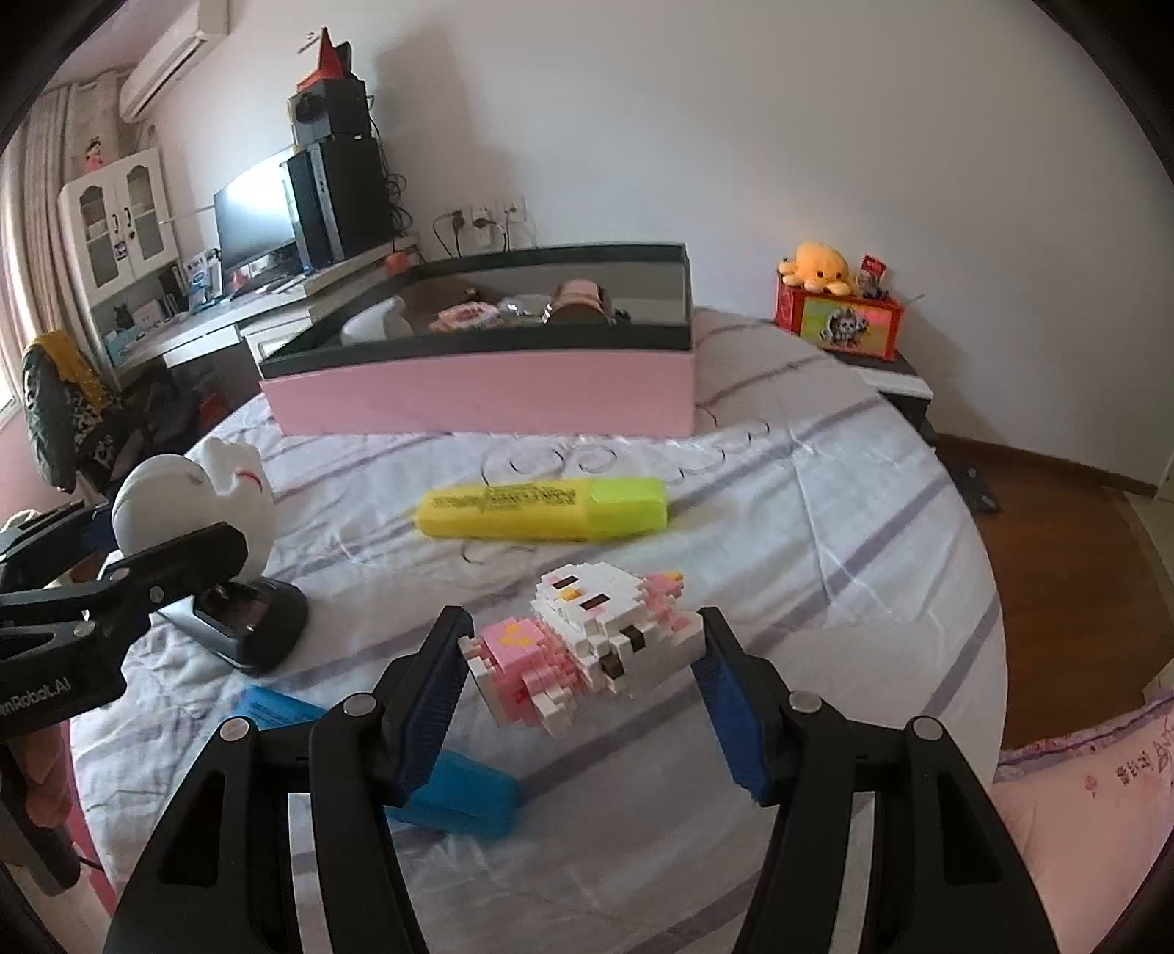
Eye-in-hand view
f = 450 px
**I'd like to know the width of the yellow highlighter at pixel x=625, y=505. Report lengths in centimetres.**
Approx. 2.3 cm.

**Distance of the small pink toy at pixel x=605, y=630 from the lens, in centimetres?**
Approx. 9.0 cm.

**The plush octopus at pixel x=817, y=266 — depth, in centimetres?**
Approx. 88.0 cm.

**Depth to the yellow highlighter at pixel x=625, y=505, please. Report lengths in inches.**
Approx. 6.6 in.

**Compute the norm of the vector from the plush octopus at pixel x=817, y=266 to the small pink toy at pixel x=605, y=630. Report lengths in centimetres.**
Approx. 114.9 cm.

